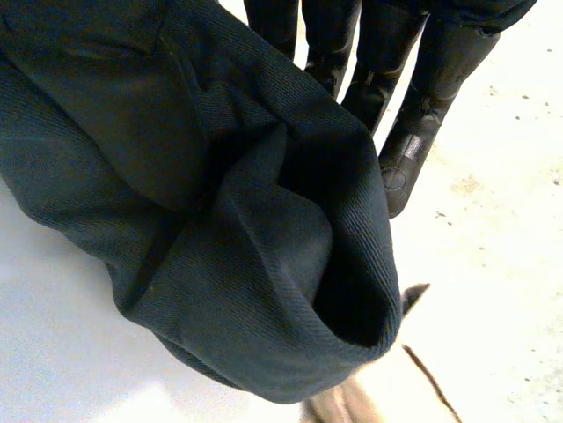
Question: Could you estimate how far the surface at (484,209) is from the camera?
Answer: 49.2cm

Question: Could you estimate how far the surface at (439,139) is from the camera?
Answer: 50.9cm

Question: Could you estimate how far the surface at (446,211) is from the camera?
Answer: 51.4cm

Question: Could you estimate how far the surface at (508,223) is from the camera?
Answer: 48.1cm

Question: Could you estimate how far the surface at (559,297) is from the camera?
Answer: 46.3cm

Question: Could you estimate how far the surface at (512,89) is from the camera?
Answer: 46.7cm

